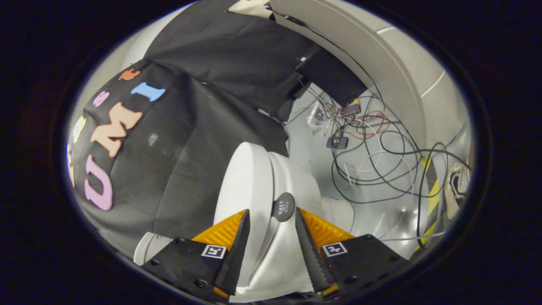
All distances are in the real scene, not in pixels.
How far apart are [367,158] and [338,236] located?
1.294 ft

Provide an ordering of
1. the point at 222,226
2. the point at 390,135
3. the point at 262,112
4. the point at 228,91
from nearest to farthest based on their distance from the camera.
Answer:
the point at 222,226 < the point at 390,135 < the point at 228,91 < the point at 262,112

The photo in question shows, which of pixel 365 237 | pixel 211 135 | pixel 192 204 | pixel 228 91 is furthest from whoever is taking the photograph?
pixel 228 91

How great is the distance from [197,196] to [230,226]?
0.579 m

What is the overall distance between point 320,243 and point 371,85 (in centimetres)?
65.8

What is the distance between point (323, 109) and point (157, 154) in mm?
891

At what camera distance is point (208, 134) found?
718 millimetres

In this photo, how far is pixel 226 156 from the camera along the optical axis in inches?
29.29

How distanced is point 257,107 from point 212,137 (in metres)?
0.461

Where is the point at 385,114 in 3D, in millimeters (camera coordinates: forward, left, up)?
(342, -384, 175)

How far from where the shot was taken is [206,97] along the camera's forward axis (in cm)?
77.6

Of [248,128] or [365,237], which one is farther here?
[248,128]

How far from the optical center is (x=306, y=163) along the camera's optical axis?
681 millimetres

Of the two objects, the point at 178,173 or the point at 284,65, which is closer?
the point at 178,173

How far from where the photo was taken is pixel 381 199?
283 mm

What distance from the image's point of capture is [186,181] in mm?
557

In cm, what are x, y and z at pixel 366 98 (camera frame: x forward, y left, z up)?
(43.2, -38.7, 28.8)

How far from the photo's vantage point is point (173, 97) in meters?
0.617

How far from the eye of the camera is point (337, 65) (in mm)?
380

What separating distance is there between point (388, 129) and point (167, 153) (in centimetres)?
91.6

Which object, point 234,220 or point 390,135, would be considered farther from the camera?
point 390,135

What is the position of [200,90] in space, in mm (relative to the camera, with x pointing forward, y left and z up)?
(758, 519, 543)

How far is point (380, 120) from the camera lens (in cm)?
35.9
